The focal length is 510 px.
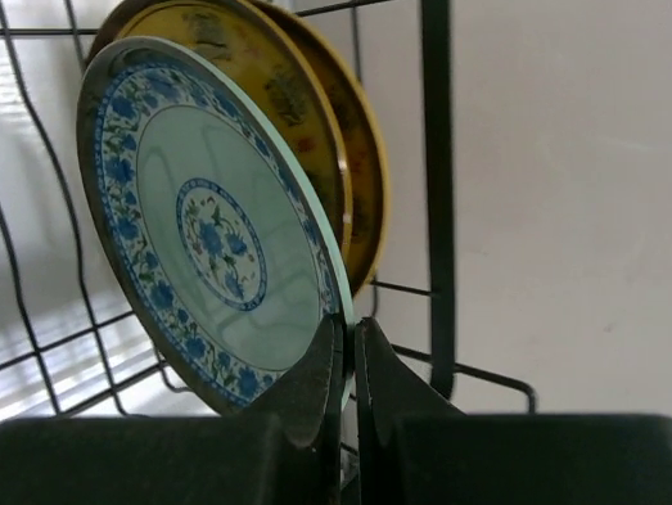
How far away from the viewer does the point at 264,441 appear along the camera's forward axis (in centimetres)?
3.3

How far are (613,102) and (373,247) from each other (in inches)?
6.19

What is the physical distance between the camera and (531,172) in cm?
29.6

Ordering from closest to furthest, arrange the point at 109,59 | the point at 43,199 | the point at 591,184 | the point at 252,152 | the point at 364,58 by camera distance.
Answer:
the point at 252,152 → the point at 109,59 → the point at 43,199 → the point at 591,184 → the point at 364,58

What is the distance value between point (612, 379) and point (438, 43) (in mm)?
234

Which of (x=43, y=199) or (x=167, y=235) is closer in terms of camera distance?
(x=167, y=235)

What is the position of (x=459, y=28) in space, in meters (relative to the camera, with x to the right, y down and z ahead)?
(0.073, -0.133, 0.295)

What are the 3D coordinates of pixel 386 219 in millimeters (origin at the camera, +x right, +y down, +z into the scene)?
(20, -13, 200)

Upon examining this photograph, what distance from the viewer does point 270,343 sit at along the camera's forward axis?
18.6 cm

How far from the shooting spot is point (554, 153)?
0.28 metres

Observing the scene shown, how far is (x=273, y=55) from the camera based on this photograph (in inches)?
7.23

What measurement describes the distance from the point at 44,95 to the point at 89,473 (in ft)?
0.79

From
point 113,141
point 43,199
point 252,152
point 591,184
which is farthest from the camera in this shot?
point 591,184

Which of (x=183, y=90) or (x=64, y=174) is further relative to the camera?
(x=64, y=174)

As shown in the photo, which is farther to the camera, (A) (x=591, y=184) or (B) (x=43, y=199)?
(A) (x=591, y=184)

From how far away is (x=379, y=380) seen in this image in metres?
0.09

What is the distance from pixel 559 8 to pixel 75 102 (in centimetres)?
24.4

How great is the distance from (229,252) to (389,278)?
23.1 cm

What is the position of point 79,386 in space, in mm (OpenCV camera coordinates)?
(-129, 67, 258)

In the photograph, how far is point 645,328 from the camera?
28.1cm

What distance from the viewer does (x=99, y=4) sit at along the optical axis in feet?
0.78

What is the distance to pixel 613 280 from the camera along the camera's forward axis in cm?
28.5

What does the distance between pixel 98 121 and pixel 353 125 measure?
0.10m
